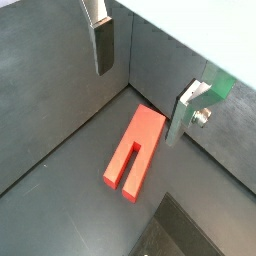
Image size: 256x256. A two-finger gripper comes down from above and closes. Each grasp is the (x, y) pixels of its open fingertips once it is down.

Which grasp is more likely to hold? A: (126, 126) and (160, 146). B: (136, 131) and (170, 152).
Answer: A

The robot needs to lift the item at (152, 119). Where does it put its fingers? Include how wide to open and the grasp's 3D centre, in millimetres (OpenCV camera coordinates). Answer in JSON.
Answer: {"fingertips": [[119, 139], [156, 161]], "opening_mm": 85, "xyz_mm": [25, 32, 321]}

